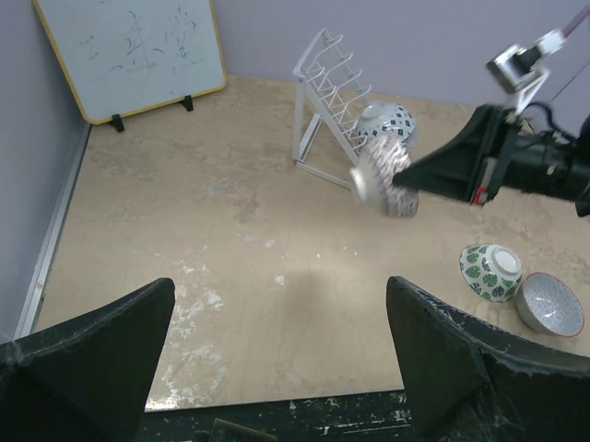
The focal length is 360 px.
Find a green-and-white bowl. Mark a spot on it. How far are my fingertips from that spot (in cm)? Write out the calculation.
Where the fingertips would meet: pixel (279, 284), depth: about 14.8 cm
Green-and-white bowl: pixel (490, 267), depth: about 64.9 cm
Ahead = object depth - fingertip depth = 64.9 - 14.8 = 50.1 cm
Right of the fingertips: about 35.7 cm
Down from the fingertips: about 5.4 cm
Distance = sqrt(ahead^2 + right^2 + down^2) = sqrt(50.1^2 + 35.7^2 + 5.4^2) = 61.8 cm
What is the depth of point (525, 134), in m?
0.349
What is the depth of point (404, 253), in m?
0.677
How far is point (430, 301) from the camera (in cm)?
11.1
